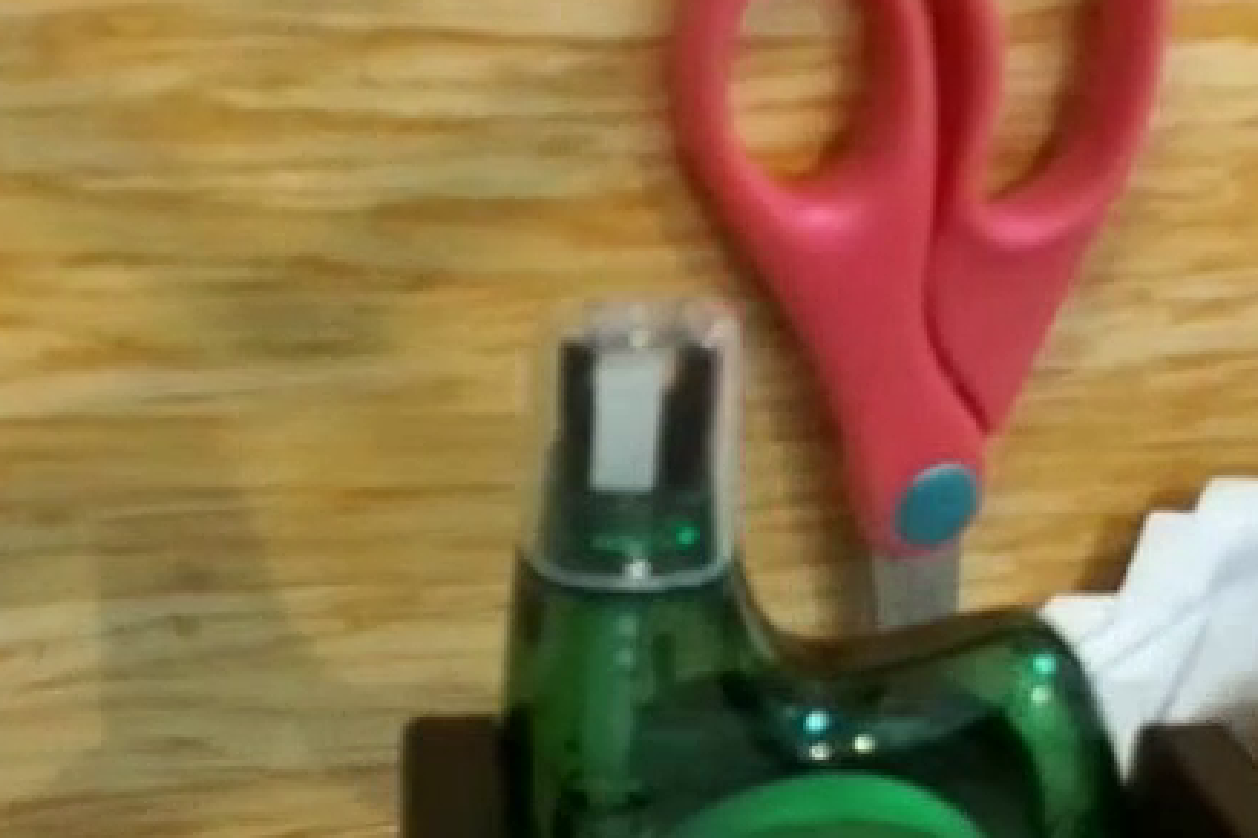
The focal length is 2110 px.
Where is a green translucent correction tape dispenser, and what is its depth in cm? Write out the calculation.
Location: (813, 836)
Opposite edges: (507, 739), (1094, 706)
Size in the image = √((1094 - 507)² + (739 - 706)²) = 588 px
Actual size ≈ 4.4 cm
Depth = focal length · actual size / size in the image = 2110 · 4.4 / 588 = 15.8 cm
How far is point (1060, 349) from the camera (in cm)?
22.5
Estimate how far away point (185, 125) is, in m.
0.178
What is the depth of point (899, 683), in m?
0.154
